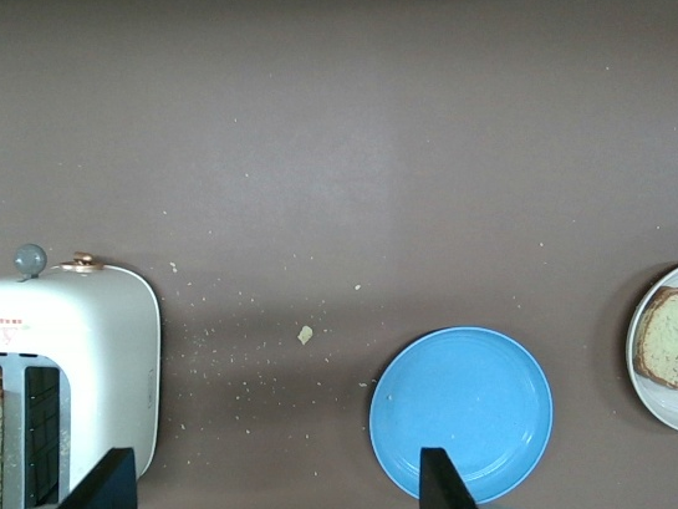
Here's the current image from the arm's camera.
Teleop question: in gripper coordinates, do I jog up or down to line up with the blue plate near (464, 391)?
Down.

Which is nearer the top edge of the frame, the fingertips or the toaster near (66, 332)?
The toaster near (66, 332).

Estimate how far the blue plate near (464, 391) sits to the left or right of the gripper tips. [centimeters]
Right 17.9 centimeters.

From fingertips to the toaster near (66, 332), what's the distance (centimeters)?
24.8 centimeters.

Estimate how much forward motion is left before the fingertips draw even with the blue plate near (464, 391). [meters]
0.355 meters.

